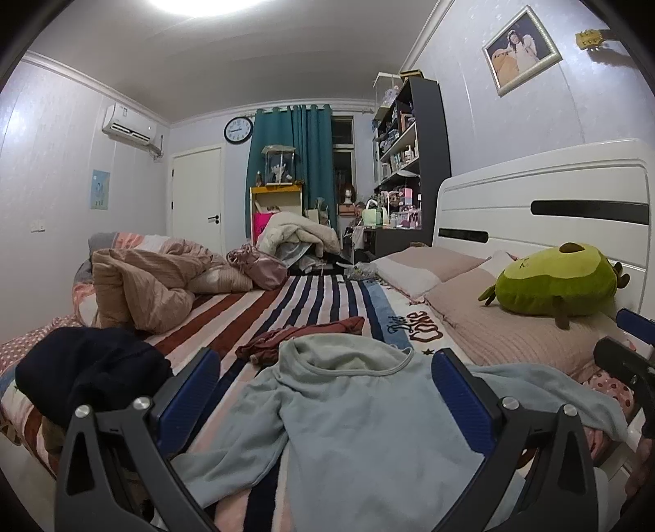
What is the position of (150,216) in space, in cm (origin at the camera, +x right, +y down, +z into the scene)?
(-235.4, -80.7, 269.7)

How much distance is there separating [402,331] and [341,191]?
8.996 feet

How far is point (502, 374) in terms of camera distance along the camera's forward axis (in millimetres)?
349

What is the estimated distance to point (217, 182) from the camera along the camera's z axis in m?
3.036

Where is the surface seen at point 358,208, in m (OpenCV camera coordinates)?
(0.400, -0.847, 3.038)

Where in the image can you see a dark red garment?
(278,343)

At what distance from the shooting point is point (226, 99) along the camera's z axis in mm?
2536

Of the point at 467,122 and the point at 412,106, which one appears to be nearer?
the point at 467,122

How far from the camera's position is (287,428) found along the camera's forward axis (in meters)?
0.319

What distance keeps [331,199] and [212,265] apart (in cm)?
215.0

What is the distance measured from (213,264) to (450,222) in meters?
1.367

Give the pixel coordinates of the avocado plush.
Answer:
(557, 282)

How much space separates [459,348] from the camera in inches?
21.89

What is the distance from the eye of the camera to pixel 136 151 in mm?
2183

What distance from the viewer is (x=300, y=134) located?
284.7cm

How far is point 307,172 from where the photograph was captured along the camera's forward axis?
115.84 inches

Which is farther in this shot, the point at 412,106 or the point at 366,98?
the point at 366,98

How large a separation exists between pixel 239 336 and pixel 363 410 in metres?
0.459

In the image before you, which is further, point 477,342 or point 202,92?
point 202,92
